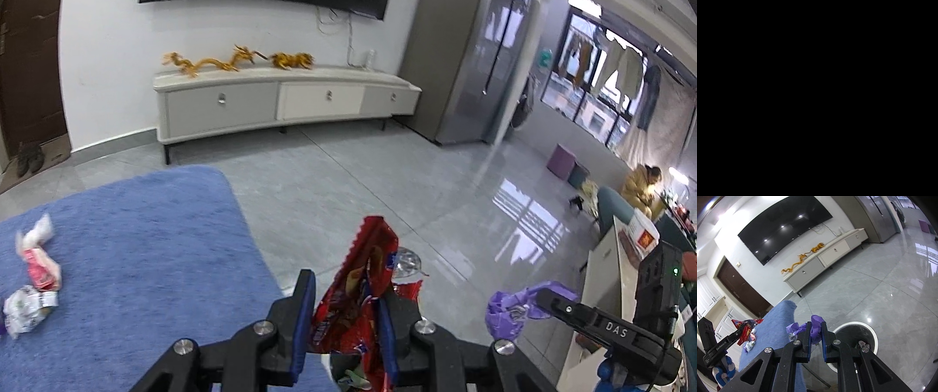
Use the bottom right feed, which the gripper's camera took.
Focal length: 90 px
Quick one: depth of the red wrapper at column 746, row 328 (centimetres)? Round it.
18 centimeters
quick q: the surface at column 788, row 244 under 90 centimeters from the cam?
no
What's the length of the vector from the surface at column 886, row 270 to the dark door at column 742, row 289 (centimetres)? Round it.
302 centimeters
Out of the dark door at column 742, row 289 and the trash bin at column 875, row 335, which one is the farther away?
the dark door
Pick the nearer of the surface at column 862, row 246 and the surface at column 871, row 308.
the surface at column 871, row 308
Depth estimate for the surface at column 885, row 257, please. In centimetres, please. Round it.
92 centimeters
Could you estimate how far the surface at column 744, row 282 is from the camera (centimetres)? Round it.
187 centimeters
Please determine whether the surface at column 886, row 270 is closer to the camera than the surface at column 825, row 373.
no
